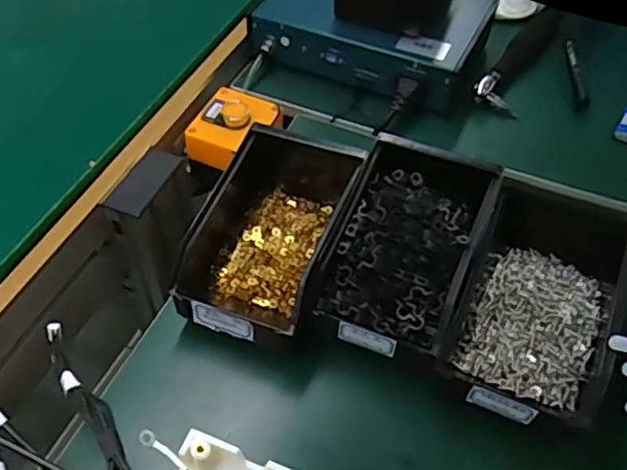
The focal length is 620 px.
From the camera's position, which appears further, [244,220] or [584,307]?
[244,220]

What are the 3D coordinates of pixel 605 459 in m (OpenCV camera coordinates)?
(0.201, 0.156, 0.442)

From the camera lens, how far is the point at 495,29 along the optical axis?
76.2 cm

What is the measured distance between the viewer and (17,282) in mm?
479

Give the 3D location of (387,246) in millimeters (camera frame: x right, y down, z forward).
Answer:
(56, 9, 483)

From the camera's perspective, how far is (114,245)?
1.866 ft

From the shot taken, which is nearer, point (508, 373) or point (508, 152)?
point (508, 373)

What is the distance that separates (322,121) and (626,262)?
1.072ft

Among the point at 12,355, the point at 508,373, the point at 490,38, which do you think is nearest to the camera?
the point at 508,373

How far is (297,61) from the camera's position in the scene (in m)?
0.701

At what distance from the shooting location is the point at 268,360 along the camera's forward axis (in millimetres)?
487

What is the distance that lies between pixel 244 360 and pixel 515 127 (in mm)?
382

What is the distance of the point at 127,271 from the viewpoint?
1.995 feet

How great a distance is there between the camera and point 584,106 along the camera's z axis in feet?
2.229

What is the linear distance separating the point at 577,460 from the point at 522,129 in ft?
1.146

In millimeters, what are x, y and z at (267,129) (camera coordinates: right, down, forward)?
(-41, -91, 551)

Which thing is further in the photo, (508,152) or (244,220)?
(508,152)

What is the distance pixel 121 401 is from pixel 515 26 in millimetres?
605

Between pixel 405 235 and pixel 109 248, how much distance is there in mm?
280

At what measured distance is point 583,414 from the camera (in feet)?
1.388

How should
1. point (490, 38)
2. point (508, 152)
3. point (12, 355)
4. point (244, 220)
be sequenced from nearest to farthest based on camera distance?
point (12, 355), point (244, 220), point (508, 152), point (490, 38)

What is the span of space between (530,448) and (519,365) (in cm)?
6.5

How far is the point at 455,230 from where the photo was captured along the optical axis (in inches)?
19.10
